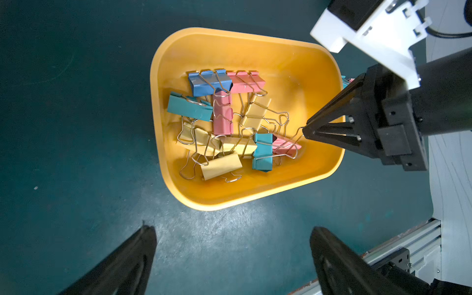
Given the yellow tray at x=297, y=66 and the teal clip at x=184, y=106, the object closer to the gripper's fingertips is the teal clip.
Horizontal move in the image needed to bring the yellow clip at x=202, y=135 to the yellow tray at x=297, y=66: right.
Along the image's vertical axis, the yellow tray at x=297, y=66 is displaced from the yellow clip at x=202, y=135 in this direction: up.
